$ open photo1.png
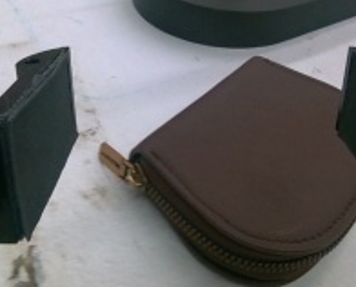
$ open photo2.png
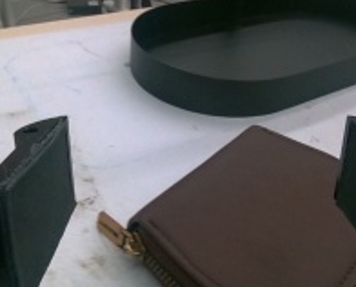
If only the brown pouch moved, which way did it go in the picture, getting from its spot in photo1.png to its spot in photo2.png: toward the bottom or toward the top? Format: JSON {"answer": "toward the bottom"}
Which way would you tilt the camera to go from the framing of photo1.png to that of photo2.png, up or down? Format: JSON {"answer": "up"}
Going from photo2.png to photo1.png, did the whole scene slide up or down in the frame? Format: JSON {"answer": "up"}
